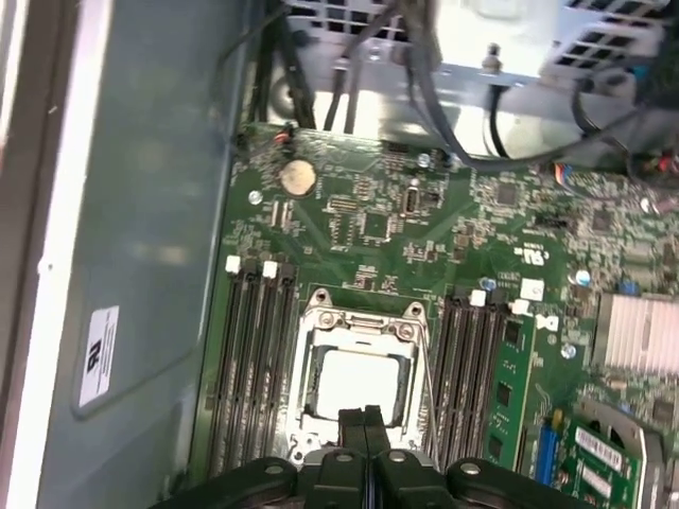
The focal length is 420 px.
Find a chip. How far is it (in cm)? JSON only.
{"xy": [507, 193], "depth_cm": 24.7}
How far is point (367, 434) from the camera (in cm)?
13.2
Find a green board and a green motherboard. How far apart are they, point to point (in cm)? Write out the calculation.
Green board: pixel (507, 228), depth ≈ 24.7 cm
Green motherboard: pixel (507, 260), depth ≈ 24.6 cm
Gap across the image ≈ 1.9 cm
Depth gap = 24.7 - 24.6 = 0.1 cm
Straight-line distance = sqrt(gap across the image^2 + depth gap^2) = sqrt(1.9^2 + 0.1^2) = 1.9 cm
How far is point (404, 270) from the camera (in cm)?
24.6
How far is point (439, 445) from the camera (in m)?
0.243
